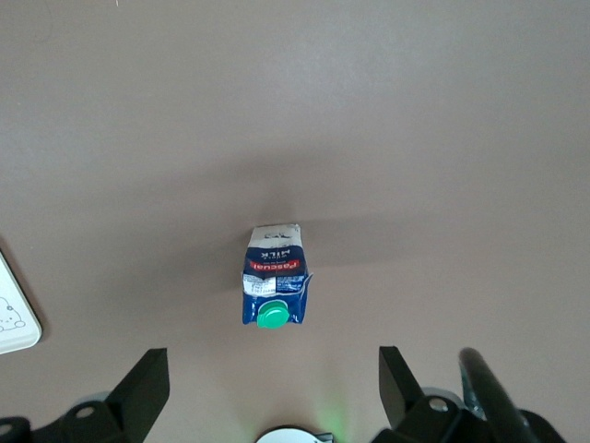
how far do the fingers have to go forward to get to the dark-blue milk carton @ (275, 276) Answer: About 0.216 m along the axis.
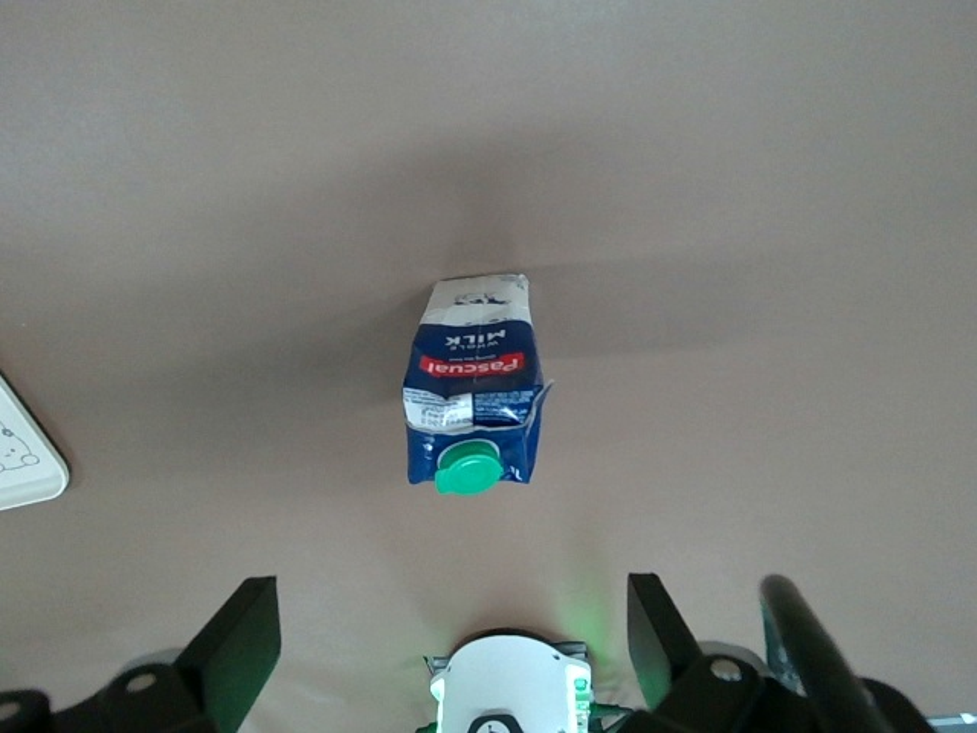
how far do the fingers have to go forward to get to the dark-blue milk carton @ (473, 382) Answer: About 0.145 m along the axis.
